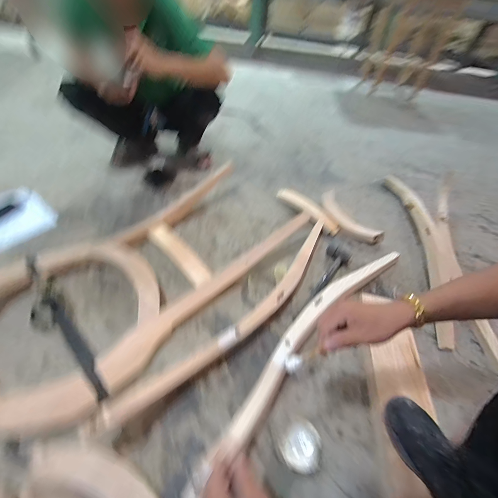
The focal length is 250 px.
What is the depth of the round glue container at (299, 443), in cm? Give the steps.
Edges: (300, 418), (300, 474)
Actual span ≈ 11.4 cm
Span in pixels = 474 − 418 = 56 px
Distance from the camera = focal length × actual span ÷ span in pixels = 250 × 11.4 ÷ 56 = 50.9 cm
